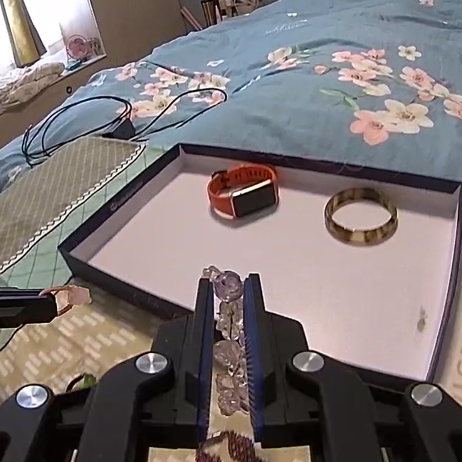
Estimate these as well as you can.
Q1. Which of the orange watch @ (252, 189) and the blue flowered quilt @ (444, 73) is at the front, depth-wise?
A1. The orange watch.

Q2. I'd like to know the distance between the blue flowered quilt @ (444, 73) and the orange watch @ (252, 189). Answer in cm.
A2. 67.3 centimeters.

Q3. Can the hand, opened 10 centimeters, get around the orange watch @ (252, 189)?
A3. Yes.

